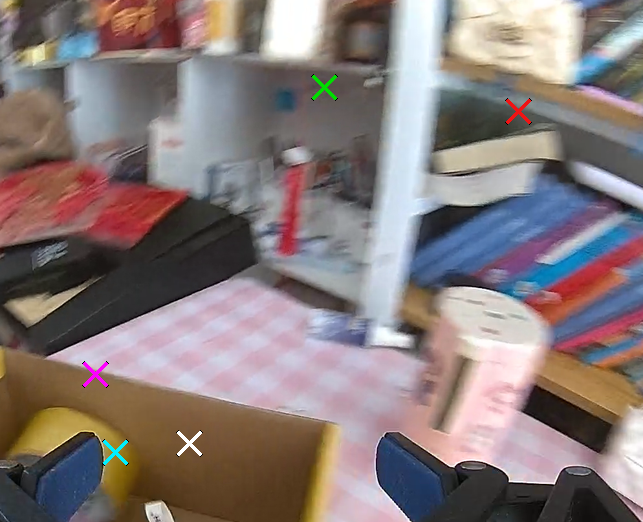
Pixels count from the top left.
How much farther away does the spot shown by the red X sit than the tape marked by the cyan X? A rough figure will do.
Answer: Roughly 27 cm.
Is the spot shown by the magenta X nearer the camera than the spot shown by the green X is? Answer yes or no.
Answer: Yes
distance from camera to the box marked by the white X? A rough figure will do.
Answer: About 27 cm from the camera.
